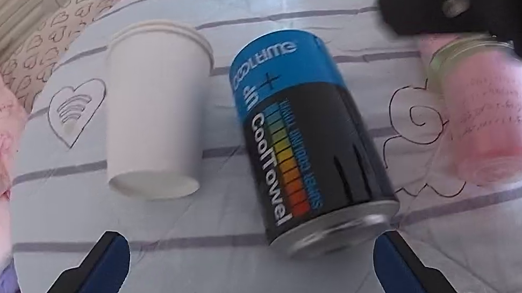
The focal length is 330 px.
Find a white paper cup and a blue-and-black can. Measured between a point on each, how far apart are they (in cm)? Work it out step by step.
White paper cup: at (159, 62), depth ~ 17.7 cm
Blue-and-black can: at (323, 186), depth ~ 12.8 cm
Difference across the image ~ 10.1 cm
Depth difference = 17.7 - 12.8 = 4.9 cm
Distance = sqrt(difference across the image**2 + depth difference**2) = sqrt(10.1**2 + 4.9**2) = 11.2 cm
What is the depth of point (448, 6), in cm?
7.4
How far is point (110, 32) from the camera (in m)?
0.298
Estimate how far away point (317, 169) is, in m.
0.131
